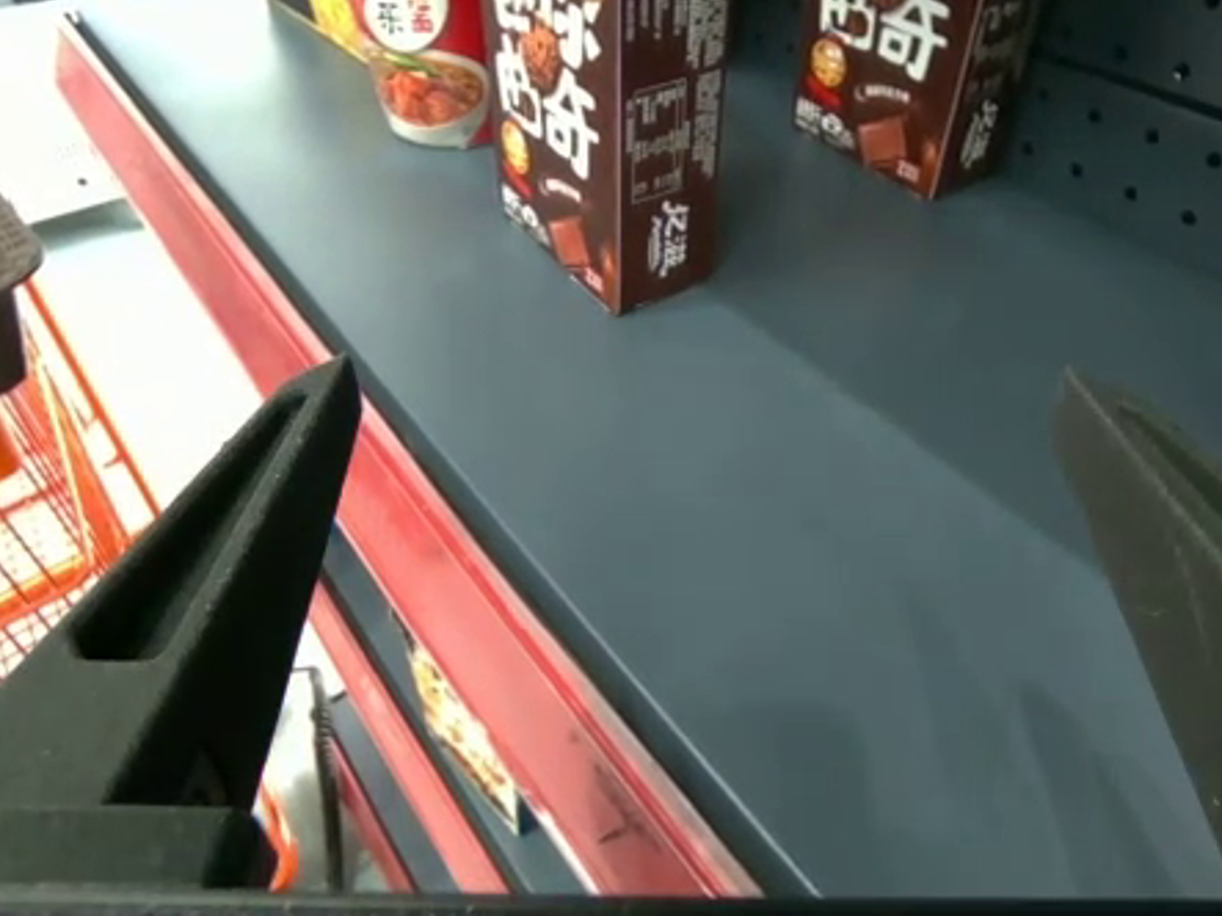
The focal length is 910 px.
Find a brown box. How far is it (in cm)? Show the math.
Location: (922, 4)
Opposite edges: (804, 36), (1023, 63)
Size in the image = sqrt((1023 - 804)**2 + (63 - 36)**2) = 221 px
Real size ~ 9.2 cm
Distance = focal length * real size / size in the image = 910 * 9.2 / 221 = 37.9 cm
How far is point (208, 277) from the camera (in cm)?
38.5
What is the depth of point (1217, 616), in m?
0.087
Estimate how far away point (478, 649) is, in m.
0.270
